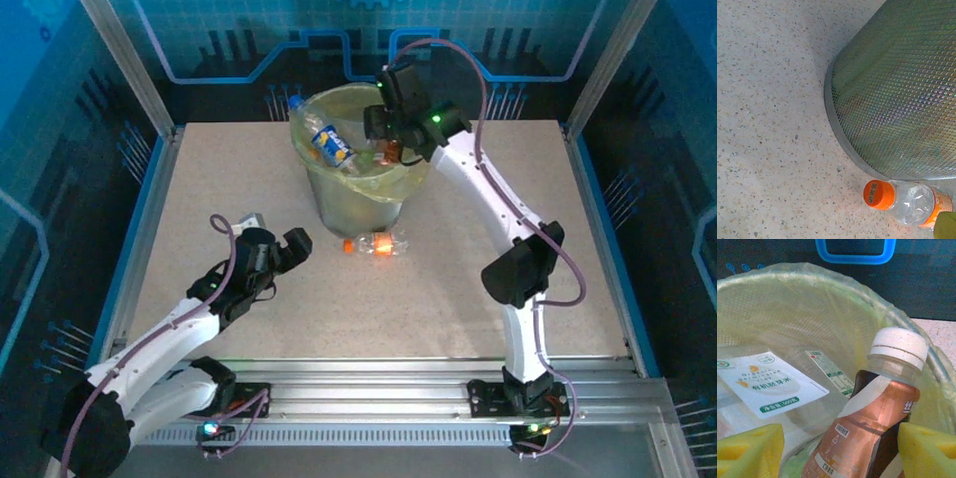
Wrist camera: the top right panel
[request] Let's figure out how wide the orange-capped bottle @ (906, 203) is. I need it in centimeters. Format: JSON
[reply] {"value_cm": 4.6}
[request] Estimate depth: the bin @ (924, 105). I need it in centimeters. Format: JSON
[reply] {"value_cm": 18.9}
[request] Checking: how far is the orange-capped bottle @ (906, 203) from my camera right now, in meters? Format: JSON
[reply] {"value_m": 0.253}
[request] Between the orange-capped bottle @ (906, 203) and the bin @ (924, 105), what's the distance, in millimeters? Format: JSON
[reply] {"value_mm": 120}
